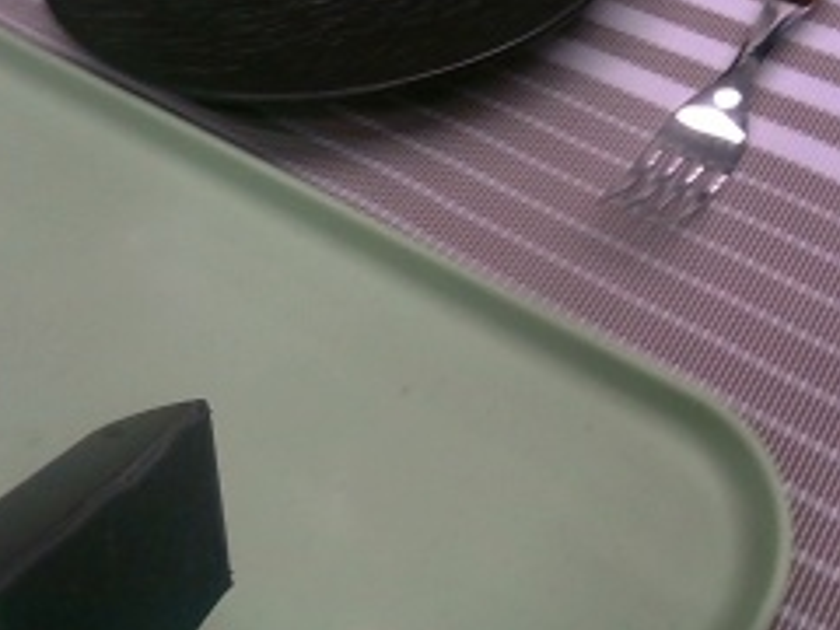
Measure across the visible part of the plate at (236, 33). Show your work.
True span ≈ 14.4 cm
Edges: (68, 33), (544, 33)
Span in the image = 544 - 68 = 476 px
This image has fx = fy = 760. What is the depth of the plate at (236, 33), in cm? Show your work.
Depth = focal length * true span / span in the image = 760 * 14.4 / 476 = 23.0 cm
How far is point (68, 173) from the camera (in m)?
0.22
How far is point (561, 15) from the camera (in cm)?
21.4
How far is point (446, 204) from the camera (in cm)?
21.2
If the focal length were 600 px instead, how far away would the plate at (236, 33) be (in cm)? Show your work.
Depth = focal length * true span / span in the image = 600 * 14.4 / 476 = 18.2 cm
